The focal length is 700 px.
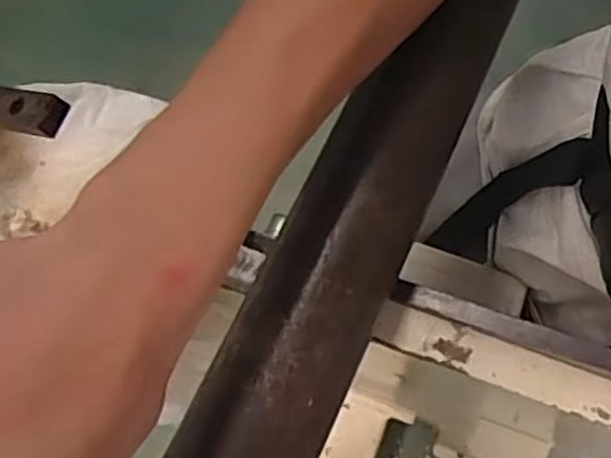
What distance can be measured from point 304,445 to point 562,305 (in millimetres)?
268

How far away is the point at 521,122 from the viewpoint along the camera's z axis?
50.1 centimetres

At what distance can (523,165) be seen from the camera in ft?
1.609

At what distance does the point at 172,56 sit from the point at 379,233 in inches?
65.62

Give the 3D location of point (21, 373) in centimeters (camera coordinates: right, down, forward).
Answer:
(-7.5, 3.7, 20.8)

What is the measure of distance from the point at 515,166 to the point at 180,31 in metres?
1.500

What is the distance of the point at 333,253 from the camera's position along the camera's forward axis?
0.962 feet

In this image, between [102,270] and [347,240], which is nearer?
[102,270]

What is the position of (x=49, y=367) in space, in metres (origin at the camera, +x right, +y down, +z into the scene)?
(-0.069, 0.037, 0.211)

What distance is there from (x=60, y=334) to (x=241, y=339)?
0.093 m

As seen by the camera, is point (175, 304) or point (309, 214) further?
point (309, 214)

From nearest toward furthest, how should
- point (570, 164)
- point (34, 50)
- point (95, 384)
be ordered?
point (95, 384), point (570, 164), point (34, 50)

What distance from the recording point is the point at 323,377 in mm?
290

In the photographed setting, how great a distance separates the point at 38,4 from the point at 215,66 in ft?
5.395

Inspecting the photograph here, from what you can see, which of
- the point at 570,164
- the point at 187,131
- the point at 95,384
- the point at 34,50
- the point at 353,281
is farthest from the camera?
the point at 34,50

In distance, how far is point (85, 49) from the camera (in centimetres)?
177.7

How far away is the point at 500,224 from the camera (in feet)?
1.685

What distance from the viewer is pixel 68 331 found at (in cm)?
21.5

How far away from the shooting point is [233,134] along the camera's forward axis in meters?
0.239

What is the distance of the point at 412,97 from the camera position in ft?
1.029

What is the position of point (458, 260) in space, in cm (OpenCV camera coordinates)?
(11.3, 2.3, 51.8)

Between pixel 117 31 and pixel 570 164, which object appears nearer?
pixel 570 164

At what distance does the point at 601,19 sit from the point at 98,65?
4.997ft
